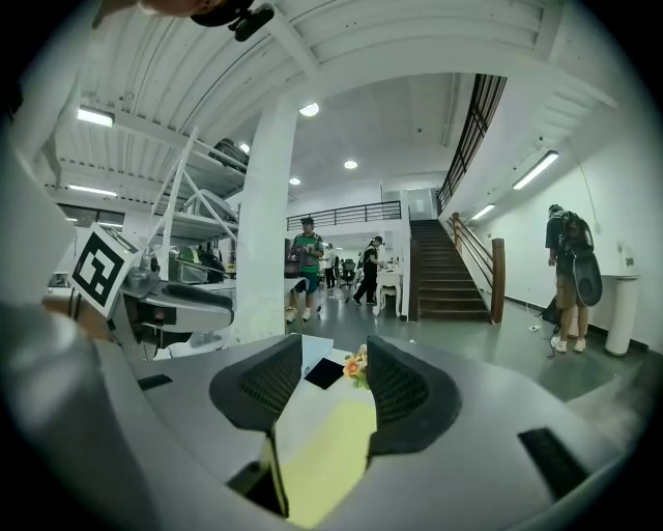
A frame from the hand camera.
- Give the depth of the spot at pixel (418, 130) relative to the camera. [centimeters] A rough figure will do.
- 418 centimeters.
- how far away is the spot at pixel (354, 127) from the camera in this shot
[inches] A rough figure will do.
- That's 171 inches.
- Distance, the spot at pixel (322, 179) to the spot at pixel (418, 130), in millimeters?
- 4636 millimeters
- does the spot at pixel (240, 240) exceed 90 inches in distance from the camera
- No
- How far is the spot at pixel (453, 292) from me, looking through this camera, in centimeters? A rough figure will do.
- 239 centimeters from the camera.
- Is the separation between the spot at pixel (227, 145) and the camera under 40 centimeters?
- No
